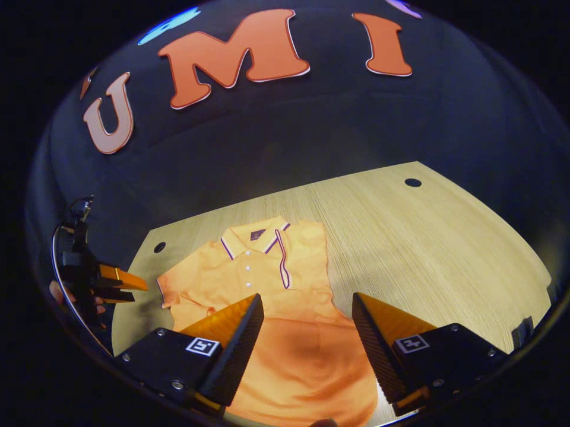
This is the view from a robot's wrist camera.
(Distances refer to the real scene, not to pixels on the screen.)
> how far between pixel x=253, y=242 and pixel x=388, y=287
About 30.0 centimeters
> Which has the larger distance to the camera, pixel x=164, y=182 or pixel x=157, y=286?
Pixel x=164, y=182
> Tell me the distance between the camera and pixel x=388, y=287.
About 25.6 centimeters
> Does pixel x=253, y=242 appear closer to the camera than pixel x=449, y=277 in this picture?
No
